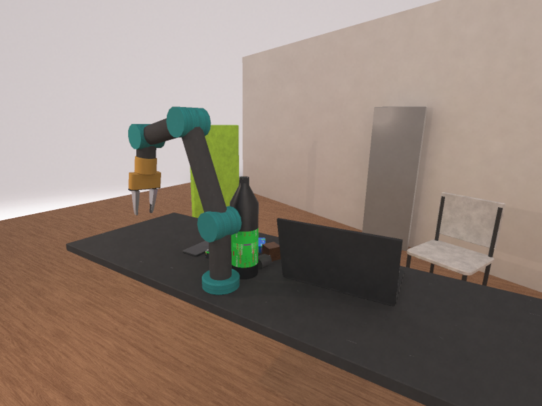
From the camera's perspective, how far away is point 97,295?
2.485 meters

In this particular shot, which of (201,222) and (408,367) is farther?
(201,222)

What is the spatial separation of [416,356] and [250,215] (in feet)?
1.745

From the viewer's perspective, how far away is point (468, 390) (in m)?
0.578

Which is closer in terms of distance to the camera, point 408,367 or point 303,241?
point 408,367

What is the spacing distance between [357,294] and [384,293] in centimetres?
7.5

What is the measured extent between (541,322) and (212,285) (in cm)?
84.2

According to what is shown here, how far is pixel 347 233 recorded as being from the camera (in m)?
0.801

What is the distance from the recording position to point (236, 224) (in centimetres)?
87.3

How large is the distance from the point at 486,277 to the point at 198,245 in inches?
83.64

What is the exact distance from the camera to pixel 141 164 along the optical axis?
1.053 m

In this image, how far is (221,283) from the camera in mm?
870

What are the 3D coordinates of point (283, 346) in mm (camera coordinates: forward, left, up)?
(1962, -78, -892)

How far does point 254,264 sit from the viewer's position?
0.972 m

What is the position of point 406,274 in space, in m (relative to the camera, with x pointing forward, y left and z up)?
(1.021, -0.438, -0.232)

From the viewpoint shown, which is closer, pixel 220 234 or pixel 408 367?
pixel 408 367

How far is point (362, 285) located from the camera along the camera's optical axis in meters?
0.855

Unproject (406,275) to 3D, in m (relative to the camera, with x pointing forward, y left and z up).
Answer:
(1.012, -0.436, -0.234)

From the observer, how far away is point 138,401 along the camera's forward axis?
155.7cm

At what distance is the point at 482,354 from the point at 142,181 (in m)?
1.057

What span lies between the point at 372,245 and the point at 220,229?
390 millimetres
